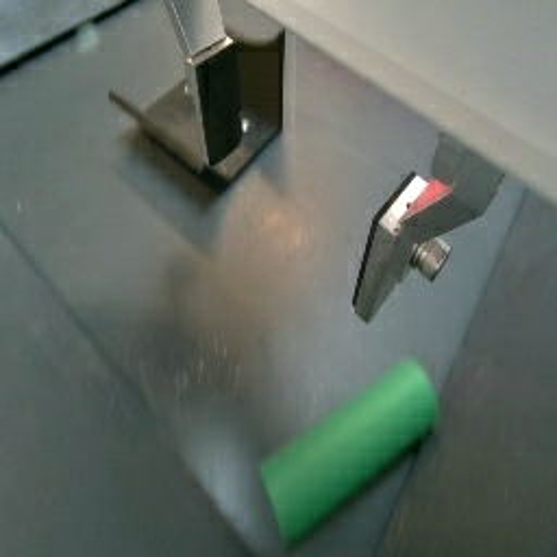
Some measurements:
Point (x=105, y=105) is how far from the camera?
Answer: Depth: 14.0 inches.
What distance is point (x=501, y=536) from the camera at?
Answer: It's 5.6 inches away.
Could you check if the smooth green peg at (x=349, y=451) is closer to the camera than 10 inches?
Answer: Yes
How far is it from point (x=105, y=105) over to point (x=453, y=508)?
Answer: My estimate is 15.5 inches.
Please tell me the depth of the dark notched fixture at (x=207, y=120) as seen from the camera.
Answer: Somewhere near 6.3 inches.
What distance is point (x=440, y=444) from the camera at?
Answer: Close to 7.4 inches.
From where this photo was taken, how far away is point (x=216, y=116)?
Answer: It's roughly 6.4 inches from the lens.
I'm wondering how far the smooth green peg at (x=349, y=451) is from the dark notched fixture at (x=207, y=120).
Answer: Approximately 5.6 inches.
